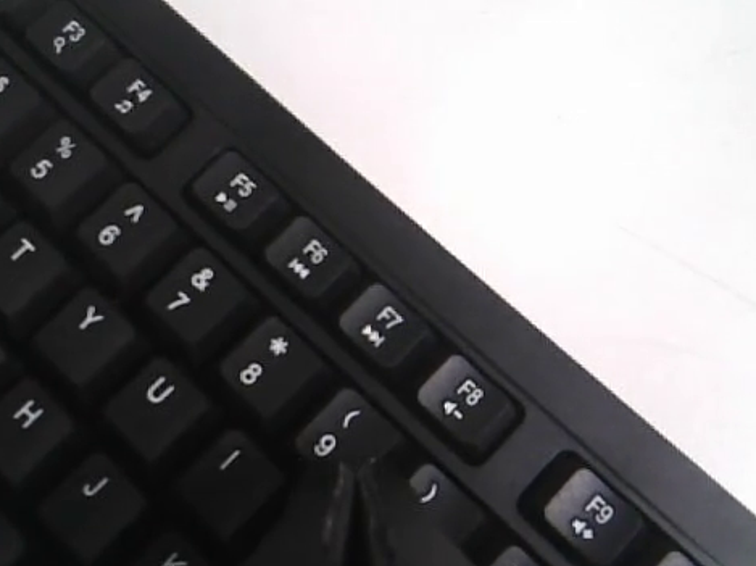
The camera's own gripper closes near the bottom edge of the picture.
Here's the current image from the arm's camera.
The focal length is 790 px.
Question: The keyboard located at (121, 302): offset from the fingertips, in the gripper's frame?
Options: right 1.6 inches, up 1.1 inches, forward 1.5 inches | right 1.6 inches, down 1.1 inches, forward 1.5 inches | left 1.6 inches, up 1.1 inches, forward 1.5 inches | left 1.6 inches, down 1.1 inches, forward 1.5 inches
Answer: left 1.6 inches, up 1.1 inches, forward 1.5 inches

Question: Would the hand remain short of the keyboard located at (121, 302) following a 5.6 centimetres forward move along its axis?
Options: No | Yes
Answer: No

